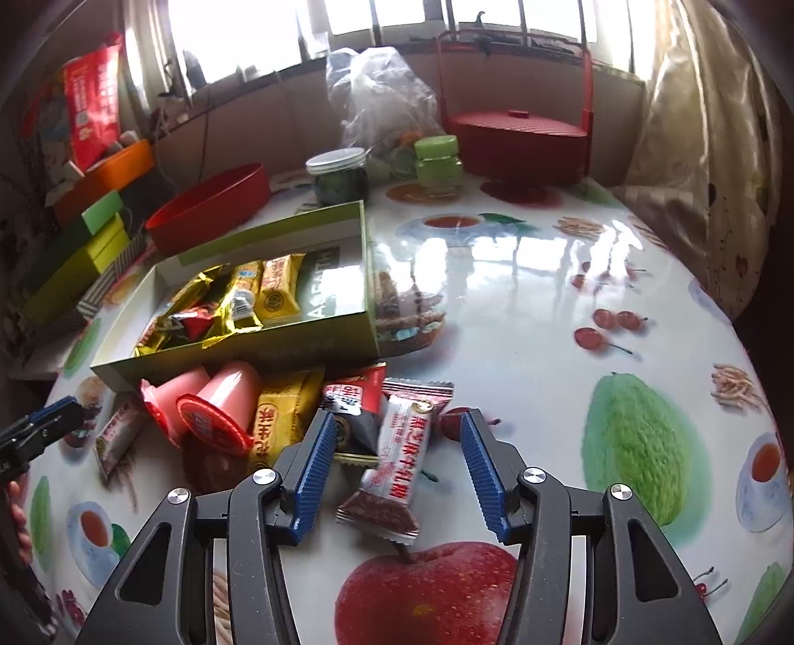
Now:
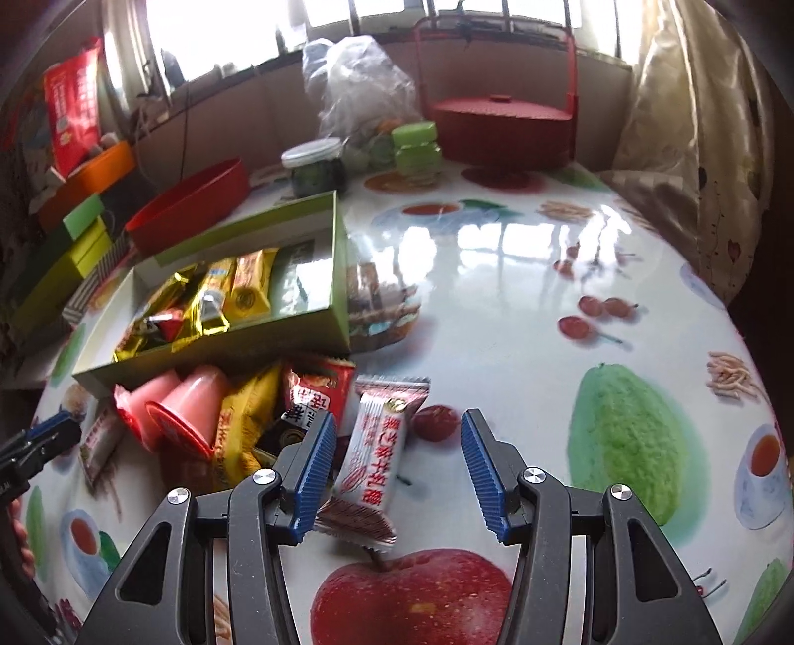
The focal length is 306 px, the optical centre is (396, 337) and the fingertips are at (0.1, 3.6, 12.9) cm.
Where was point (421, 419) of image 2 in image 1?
[447, 419]
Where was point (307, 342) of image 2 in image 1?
[338, 345]
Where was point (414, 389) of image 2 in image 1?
[438, 393]
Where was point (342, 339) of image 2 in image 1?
[372, 343]
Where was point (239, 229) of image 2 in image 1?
[265, 233]
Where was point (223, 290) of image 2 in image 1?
[252, 292]
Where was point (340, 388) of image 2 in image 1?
[370, 389]
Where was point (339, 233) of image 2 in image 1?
[367, 242]
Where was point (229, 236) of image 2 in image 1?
[254, 239]
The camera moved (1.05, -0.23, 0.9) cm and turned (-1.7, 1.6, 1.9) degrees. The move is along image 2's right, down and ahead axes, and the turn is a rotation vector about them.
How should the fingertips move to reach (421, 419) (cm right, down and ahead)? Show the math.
Match in image 1: (447, 419)
Lens distortion: too large to triangulate
Estimated depth: about 13.7 cm
Right of the camera = (x - centre x) * depth / focal length = (421 - 396) * 13.7 / 306 = 1.1 cm
Down from the camera = (y - centre y) * depth / focal length = (419 - 337) * 13.7 / 306 = 3.7 cm
Offset = (right, down, depth) - fingertips = (1.1, 3.7, 13.7) - (0.1, 3.6, 12.9) = (1.0, 0.1, 0.8) cm
Between the fingers? maybe
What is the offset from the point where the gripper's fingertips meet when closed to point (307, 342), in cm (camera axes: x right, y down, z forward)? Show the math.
Match in image 1: (338, 345)
Lens distortion: too large to triangulate
Estimated depth: about 15.2 cm
Right of the camera = (x - centre x) * depth / focal length = (307 - 396) * 15.2 / 306 = -4.4 cm
Down from the camera = (y - centre y) * depth / focal length = (342 - 337) * 15.2 / 306 = 0.2 cm
Offset = (right, down, depth) - fingertips = (-4.4, 0.2, 15.2) - (0.1, 3.6, 12.9) = (-4.5, -3.4, 2.3) cm
Between the fingers? no
